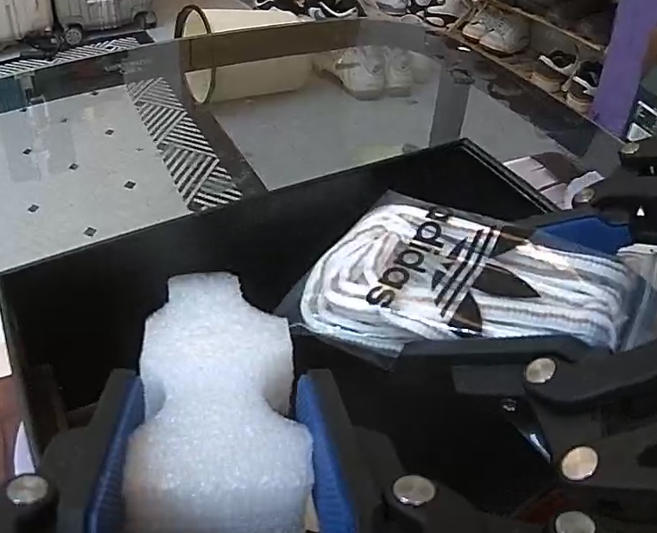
- depth order the black tray at pixel (66, 312) vs the white foam block at pixel (216, 428) - farther: black tray
- closer to camera (the surface at (357, 60) vs the surface at (562, 39)): surface at (357, 60)
- the surface at (21, 328) camera depth (mm): 137
